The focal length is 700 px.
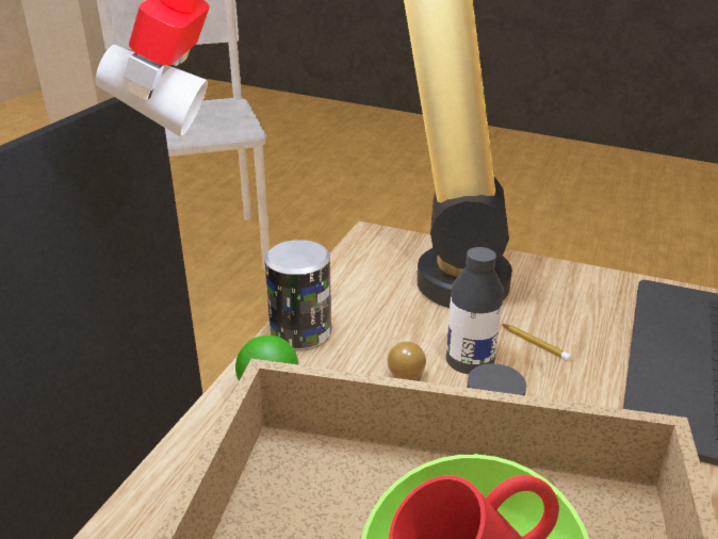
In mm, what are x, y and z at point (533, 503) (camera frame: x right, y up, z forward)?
(130, -174, 522)

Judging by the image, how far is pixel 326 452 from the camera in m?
0.675

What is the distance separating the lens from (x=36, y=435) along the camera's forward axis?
3.398 ft

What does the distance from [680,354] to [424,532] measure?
45.2 centimetres

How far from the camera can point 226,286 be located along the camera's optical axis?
2.225 meters

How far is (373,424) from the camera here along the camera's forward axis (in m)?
0.677

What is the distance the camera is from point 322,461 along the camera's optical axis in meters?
0.664

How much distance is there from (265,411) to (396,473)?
0.144m

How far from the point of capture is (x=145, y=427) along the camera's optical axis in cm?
129.9

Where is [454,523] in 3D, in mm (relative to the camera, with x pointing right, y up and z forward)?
(67, -179, 495)

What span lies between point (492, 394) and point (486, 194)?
0.941 feet

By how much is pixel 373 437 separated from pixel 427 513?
206mm

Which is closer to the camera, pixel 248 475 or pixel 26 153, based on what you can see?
pixel 248 475

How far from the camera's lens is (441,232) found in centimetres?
84.4

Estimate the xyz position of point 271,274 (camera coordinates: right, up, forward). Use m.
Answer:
(-0.097, -0.005, 0.774)

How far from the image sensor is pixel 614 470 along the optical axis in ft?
2.118

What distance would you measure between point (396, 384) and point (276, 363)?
119mm

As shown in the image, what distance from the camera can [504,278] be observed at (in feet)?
2.918

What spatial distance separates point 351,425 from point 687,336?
42.4 centimetres
